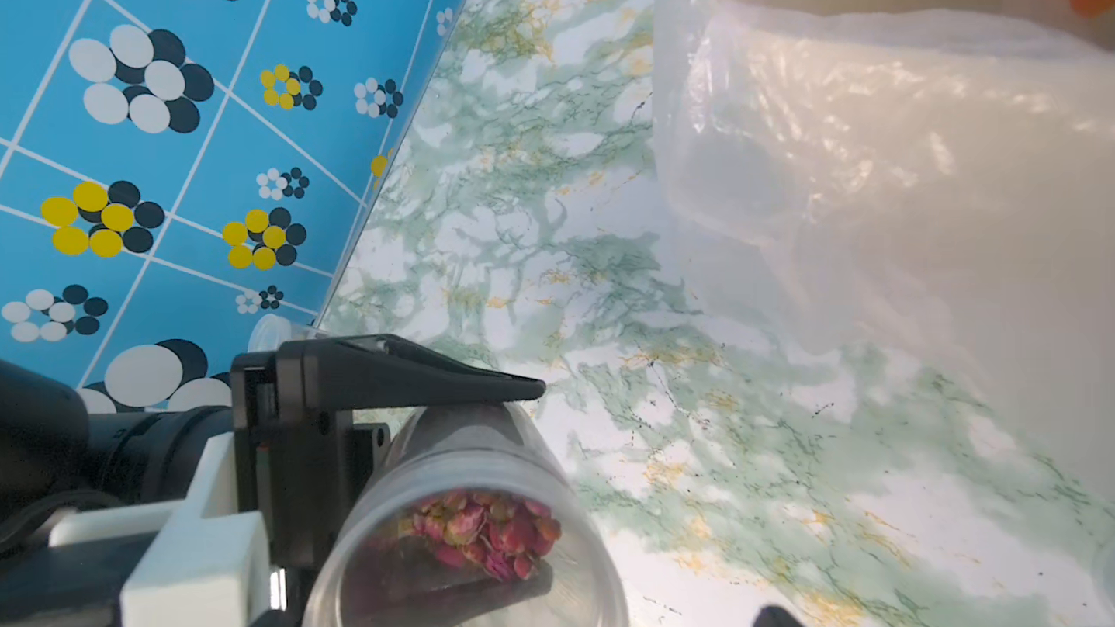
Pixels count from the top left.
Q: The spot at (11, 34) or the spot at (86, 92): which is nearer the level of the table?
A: The spot at (86, 92)
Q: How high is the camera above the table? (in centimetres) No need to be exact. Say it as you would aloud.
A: Thirty-eight centimetres
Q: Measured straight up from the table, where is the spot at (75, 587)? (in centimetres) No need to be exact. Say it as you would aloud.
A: Thirty-four centimetres
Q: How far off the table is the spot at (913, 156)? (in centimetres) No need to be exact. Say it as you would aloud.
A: Twenty-six centimetres
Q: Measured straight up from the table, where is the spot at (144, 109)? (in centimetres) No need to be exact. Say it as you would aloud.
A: Twenty-two centimetres
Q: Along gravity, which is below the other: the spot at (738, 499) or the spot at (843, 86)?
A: The spot at (738, 499)
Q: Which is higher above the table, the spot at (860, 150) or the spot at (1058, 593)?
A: The spot at (860, 150)
